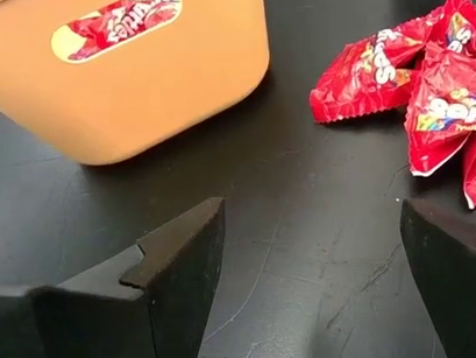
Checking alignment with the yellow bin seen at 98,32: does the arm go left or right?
Left
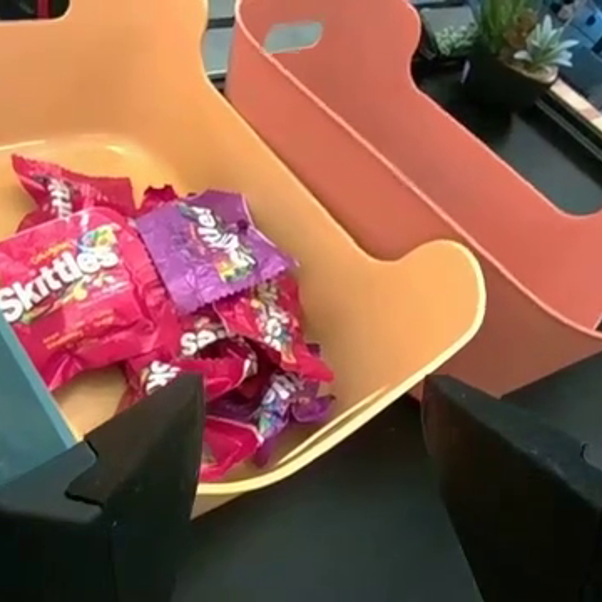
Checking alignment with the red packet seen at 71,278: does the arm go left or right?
Left
